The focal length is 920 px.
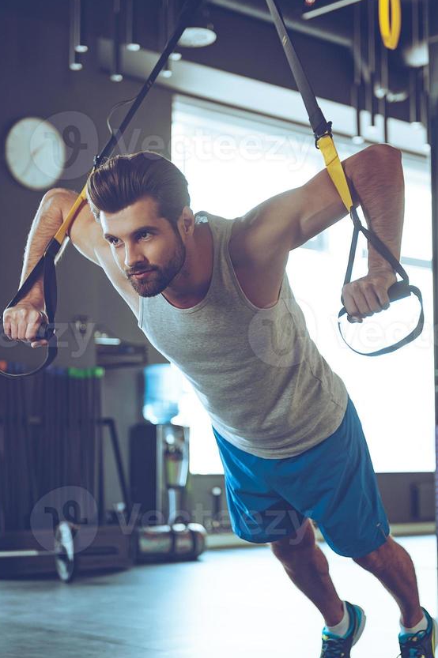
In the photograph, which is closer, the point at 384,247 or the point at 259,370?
the point at 384,247

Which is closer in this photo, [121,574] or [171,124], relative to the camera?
[121,574]

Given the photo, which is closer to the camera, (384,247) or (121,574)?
(384,247)

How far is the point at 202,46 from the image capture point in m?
6.47

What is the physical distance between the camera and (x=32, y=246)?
82.8 inches

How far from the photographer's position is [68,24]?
241 inches

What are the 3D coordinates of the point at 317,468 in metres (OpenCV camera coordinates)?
(0.23, 0.32, 2.09)

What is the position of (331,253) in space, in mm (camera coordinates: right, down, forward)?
(963, -642, 7863)

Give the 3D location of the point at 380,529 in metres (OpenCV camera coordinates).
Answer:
(0.38, 0.48, 2.18)

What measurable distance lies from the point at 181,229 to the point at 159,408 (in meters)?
4.41

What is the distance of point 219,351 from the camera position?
1957mm

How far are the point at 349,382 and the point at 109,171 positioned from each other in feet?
21.5

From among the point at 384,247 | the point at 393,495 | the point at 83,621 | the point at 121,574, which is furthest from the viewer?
the point at 393,495

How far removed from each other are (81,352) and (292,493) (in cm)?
390

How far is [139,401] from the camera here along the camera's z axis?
641 cm

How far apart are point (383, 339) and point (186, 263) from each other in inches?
154

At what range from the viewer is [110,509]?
609 cm

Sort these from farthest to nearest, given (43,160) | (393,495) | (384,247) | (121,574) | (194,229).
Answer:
(393,495)
(43,160)
(121,574)
(194,229)
(384,247)

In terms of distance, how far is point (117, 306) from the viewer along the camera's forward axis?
6385 millimetres

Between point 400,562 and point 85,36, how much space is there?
240 cm

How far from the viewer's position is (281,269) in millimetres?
1874

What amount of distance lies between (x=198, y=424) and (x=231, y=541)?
36.2 inches

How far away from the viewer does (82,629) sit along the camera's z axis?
10.8ft
